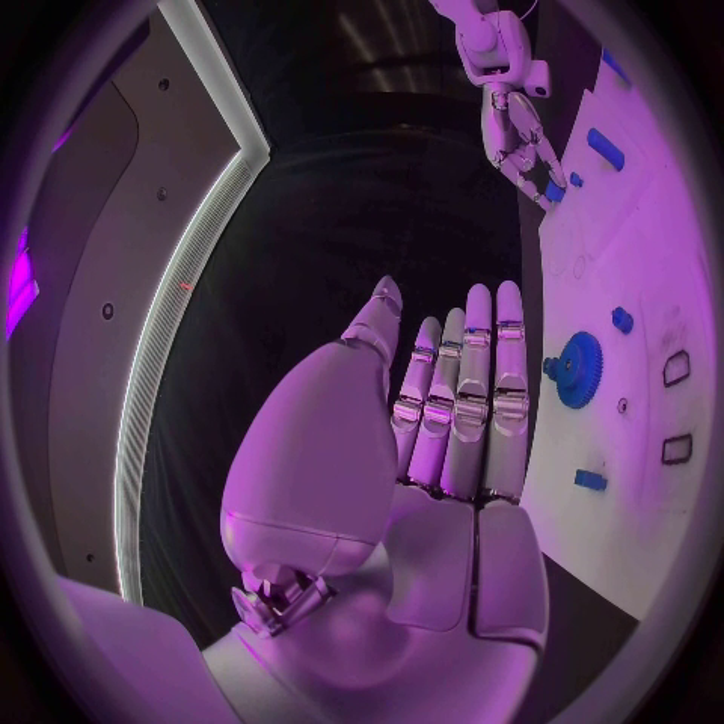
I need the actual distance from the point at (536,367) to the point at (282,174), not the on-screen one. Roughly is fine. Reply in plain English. Straight-line distance, the point at (536,367) to the point at (282,174): 1496 mm.
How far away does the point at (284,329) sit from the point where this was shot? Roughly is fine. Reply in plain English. The distance from the camera to the point at (284,329) is 688 mm.
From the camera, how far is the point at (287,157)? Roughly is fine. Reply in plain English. The camera sees the point at (287,157) at a depth of 1117 mm.
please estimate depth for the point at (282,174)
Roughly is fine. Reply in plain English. The z-distance from the camera to the point at (282,174) is 1049 mm.
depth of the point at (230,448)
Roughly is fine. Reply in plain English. The camera is separated from the point at (230,448) by 645 mm.
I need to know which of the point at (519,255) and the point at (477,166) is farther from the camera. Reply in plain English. Checking the point at (519,255) against the point at (477,166), the farther from the camera turns out to be the point at (477,166).
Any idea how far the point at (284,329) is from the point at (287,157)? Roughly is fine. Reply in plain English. A straight line from the point at (284,329) to the point at (287,157) would be 1188 mm long.
